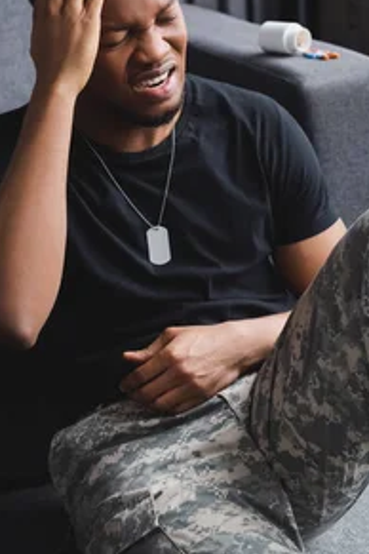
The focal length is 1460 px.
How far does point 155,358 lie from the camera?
173 cm

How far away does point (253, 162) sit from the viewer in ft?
5.98

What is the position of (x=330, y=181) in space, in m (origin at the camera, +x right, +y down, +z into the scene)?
(0.23, -0.15, 2.29)

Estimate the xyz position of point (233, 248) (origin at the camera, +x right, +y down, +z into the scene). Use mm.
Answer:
(60, -35, 1809)

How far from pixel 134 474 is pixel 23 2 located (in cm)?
113

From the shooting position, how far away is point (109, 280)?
176cm

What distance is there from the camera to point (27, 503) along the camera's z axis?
2.10m

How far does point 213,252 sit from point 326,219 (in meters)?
0.16

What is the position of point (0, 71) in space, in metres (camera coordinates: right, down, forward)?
(-0.31, -0.35, 2.46)

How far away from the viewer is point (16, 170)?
1670 millimetres

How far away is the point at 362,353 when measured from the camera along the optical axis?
1525 mm

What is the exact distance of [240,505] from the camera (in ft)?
5.22

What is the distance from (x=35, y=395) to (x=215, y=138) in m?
0.50

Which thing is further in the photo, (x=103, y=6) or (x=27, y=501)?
(x=27, y=501)

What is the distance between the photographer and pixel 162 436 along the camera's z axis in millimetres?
1701

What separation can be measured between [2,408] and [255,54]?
0.75m

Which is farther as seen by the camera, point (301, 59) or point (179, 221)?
point (301, 59)

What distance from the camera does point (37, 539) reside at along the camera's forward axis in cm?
200

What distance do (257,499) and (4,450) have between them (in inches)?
23.4

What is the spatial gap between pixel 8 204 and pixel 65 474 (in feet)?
1.11
